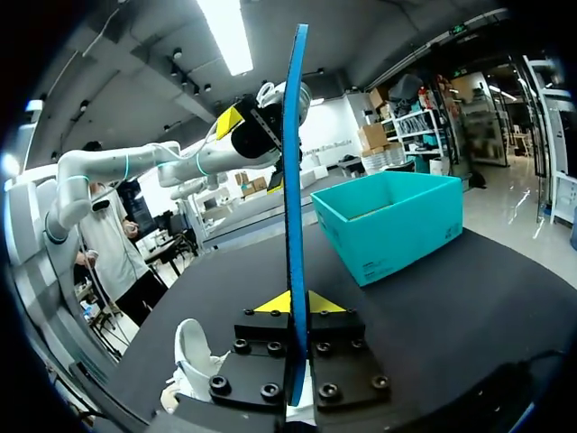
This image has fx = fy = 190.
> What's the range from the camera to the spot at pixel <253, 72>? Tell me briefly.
309.1 centimetres or so.
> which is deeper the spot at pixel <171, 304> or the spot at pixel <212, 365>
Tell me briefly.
The spot at pixel <171, 304>.
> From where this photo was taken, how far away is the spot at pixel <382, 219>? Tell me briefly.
Around 29.8 centimetres.
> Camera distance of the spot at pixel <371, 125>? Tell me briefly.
Around 230.3 centimetres.
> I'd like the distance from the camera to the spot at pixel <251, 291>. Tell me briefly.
Maybe 44.7 centimetres.
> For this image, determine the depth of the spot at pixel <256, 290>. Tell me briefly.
Maybe 45.0 centimetres.
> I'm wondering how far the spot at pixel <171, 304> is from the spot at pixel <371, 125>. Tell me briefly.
Roughly 283.7 centimetres.
